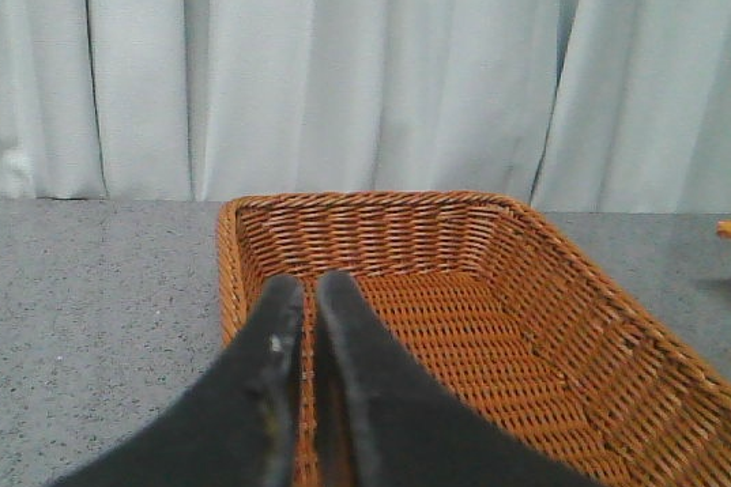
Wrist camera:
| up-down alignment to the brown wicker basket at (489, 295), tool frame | 0.195 metres down |
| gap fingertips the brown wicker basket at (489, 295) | 0.412 metres |
